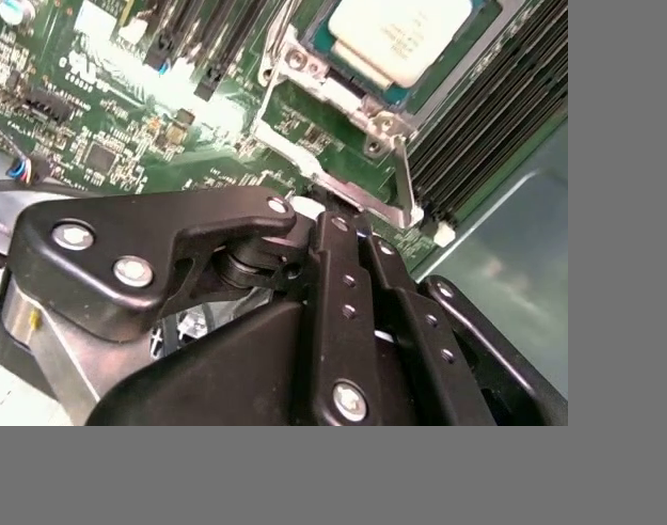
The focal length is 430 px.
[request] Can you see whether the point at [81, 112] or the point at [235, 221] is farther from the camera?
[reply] point at [81, 112]
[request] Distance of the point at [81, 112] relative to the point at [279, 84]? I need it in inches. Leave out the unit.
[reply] 3.4
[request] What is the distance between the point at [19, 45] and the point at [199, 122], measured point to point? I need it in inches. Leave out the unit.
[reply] 2.9
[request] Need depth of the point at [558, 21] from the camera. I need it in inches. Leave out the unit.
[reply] 6.4
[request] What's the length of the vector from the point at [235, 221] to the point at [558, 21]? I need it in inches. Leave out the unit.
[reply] 6.1
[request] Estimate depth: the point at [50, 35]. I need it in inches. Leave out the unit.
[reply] 6.7
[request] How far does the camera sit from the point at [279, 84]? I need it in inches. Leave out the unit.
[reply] 7.0
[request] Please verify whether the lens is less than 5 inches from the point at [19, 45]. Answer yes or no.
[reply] No
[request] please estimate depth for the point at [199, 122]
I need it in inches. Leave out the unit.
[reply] 7.4
